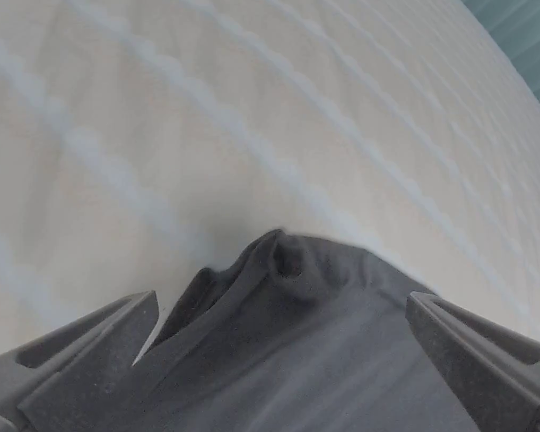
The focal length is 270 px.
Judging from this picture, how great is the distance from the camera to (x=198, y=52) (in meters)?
0.182

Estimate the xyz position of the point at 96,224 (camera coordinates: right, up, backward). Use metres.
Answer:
(-0.094, -0.007, -0.138)

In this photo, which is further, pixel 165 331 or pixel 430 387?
pixel 430 387

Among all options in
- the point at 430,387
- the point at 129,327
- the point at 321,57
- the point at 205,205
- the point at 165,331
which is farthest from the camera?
the point at 321,57

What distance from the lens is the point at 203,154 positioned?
0.170 meters

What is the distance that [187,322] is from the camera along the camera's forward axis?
13.9cm

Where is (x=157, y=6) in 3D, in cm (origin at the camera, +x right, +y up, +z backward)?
(-9.5, 16.8, -17.6)

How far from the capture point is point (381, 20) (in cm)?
31.3

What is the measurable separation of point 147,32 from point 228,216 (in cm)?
15.1

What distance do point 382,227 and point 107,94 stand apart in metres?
0.225

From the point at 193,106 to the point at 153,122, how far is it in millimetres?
30

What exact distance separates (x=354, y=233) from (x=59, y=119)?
0.215 m

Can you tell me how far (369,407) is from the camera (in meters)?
0.170

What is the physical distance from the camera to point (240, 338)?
0.485ft

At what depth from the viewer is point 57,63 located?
0.452ft

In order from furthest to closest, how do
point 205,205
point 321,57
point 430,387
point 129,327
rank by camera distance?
point 321,57 → point 430,387 → point 205,205 → point 129,327

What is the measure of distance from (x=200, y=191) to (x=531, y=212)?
55.7cm

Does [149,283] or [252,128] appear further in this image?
[252,128]

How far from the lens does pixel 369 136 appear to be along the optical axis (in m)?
0.236

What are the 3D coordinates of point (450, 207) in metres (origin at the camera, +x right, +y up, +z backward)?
(0.194, 0.003, -0.265)

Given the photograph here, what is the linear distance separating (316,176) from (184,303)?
0.125 metres

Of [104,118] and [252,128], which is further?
[252,128]

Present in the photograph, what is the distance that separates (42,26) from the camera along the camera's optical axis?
13.5 cm
